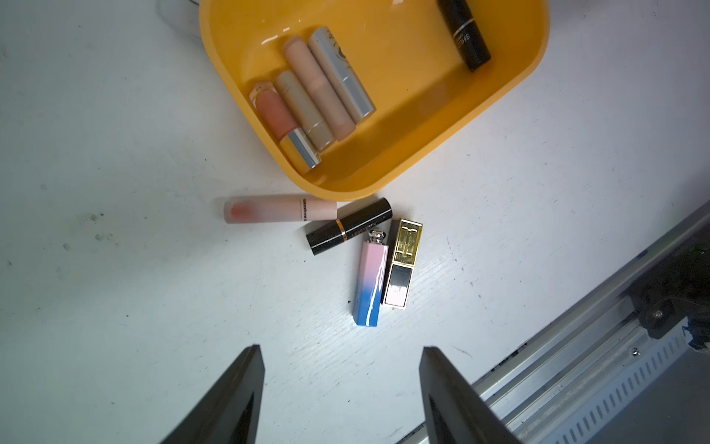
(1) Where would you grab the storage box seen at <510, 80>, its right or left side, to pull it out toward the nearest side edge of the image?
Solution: right
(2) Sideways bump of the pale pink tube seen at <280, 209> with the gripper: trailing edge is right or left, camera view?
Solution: right
